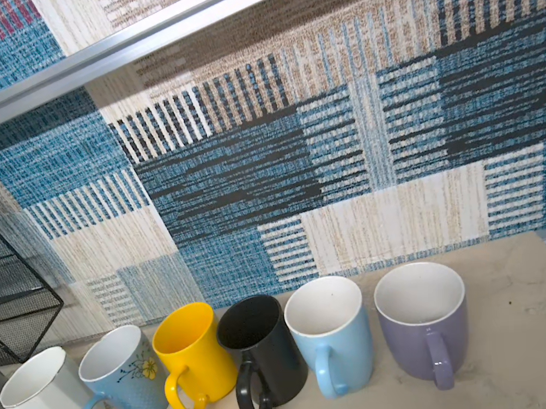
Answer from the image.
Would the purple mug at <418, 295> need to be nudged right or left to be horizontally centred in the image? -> left
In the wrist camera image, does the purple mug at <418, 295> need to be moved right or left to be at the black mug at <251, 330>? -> left
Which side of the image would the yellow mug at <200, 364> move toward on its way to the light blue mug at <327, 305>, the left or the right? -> right
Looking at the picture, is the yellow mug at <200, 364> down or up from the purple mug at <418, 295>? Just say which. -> down
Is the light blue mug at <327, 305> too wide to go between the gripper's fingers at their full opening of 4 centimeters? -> yes
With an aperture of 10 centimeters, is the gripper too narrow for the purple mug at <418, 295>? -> no
